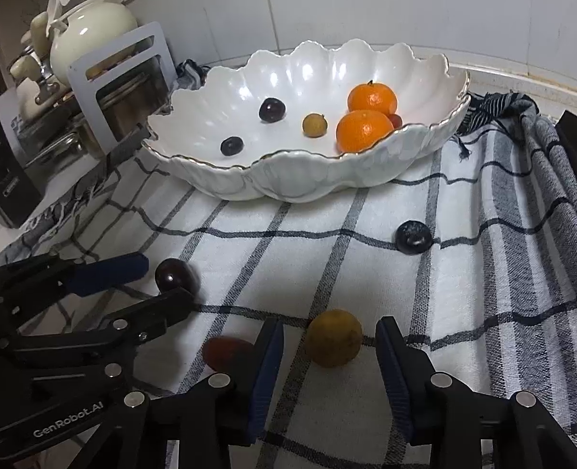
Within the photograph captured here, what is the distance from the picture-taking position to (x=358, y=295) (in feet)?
0.501

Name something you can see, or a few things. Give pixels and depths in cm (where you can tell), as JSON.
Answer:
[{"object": "cream teapot", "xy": [91, 30]}, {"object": "yellow-brown round fruit", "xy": [335, 337], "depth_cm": 12.2}, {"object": "red-brown oblong fruit", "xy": [229, 351]}, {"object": "dark glossy plum", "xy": [175, 275], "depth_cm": 16.9}, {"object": "white scalloped bowl", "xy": [296, 152], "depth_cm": 13.2}]

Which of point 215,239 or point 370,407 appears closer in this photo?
point 370,407

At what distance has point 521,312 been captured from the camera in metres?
0.108

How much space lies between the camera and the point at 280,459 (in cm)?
10.5

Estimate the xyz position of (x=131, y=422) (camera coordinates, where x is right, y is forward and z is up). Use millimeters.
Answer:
(-43, 57, -47)

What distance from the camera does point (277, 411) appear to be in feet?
0.398

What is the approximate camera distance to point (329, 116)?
28.6cm

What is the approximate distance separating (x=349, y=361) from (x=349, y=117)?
171 millimetres

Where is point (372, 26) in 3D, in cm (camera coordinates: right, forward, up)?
(9.5, 29.3, 26.4)

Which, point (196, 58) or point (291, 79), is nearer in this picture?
point (291, 79)

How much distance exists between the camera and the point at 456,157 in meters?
0.215

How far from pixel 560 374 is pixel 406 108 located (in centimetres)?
25.9

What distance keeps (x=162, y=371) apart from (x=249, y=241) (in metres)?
0.102

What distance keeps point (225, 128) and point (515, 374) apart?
0.318 meters

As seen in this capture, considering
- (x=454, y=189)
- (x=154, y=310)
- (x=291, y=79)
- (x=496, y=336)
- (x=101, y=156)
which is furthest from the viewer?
(x=101, y=156)

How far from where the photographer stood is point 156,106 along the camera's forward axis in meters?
0.424

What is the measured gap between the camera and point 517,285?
0.386 feet
